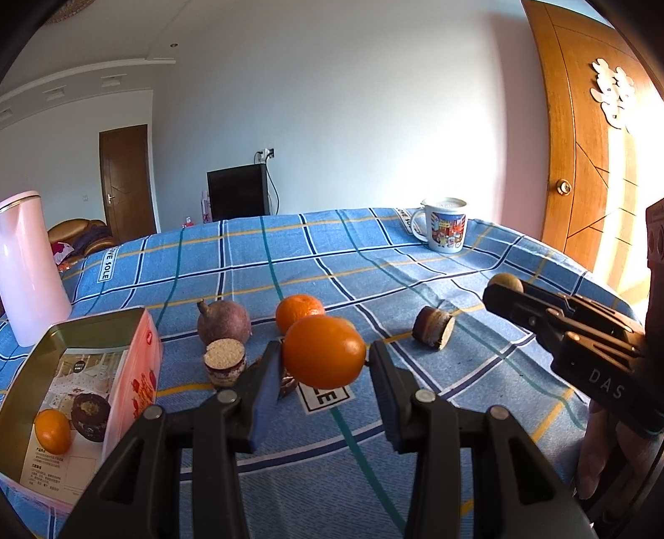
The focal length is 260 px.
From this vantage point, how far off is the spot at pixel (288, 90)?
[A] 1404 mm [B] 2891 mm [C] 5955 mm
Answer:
A
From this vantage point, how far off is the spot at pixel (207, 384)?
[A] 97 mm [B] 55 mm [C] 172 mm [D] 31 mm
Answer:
C
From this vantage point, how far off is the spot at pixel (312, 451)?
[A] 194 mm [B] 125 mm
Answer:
B
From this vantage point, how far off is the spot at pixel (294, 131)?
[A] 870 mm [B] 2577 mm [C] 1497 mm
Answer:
C
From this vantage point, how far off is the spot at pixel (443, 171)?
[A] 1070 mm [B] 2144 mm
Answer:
A
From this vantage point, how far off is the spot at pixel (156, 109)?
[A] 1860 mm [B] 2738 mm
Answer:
B
